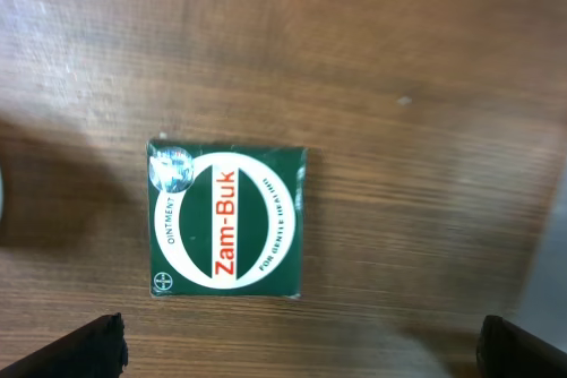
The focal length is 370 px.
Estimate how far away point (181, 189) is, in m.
0.14
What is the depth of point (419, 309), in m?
0.20
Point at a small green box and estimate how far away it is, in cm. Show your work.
Location: (226, 222)
Opposite edges: (149, 217), (302, 217)
Size in pixels = 302 - 149 = 153 px
True size ≈ 6.0 cm
Distance from the camera = focal length × true size / size in pixels = 370 × 6.0 / 153 = 14.5 cm
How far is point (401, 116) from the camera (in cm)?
17.5
